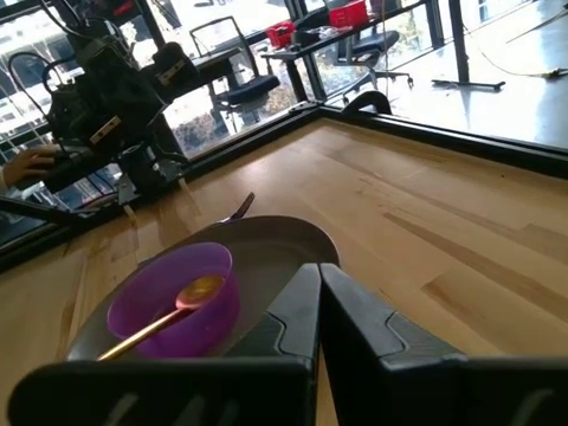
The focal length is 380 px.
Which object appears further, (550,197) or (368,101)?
(368,101)

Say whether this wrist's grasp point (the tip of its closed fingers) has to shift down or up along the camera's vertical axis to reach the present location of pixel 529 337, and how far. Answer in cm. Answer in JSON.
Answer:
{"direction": "down", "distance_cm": 6.0}

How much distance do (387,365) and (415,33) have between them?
158.63 inches

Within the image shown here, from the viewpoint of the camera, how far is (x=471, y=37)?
11.558 feet

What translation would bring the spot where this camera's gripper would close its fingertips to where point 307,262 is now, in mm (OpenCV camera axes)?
(13, 30, 275)

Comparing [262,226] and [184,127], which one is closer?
[262,226]

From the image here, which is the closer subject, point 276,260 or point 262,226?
point 276,260

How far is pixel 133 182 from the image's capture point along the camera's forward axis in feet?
2.26

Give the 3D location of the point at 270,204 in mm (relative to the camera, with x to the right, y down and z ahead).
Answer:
(-18, -12, 522)

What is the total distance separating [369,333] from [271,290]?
30.3cm

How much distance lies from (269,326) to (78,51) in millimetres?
605

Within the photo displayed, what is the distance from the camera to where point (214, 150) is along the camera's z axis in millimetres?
773

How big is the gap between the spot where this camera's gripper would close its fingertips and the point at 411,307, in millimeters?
210

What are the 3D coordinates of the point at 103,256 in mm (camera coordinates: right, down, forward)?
(-264, 63, 560)

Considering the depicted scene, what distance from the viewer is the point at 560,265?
0.28 metres

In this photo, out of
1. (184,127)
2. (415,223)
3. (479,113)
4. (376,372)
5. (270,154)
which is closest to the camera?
(376,372)

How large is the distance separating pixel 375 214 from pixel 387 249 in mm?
63

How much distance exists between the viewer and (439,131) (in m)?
0.51

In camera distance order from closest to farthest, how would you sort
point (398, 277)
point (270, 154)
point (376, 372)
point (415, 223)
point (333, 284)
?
point (376, 372), point (333, 284), point (398, 277), point (415, 223), point (270, 154)

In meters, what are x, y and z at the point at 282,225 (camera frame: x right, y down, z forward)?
(-0.002, 0.014, 0.433)

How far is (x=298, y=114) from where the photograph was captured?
81.1 centimetres

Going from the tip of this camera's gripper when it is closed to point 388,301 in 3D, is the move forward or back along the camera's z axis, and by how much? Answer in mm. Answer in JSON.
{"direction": "forward", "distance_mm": 196}

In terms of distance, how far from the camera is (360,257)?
363 millimetres

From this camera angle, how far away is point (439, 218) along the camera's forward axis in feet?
1.23

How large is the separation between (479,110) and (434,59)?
1.39 metres

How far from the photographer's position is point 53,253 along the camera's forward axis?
0.64 meters

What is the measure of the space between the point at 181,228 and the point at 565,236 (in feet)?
1.46
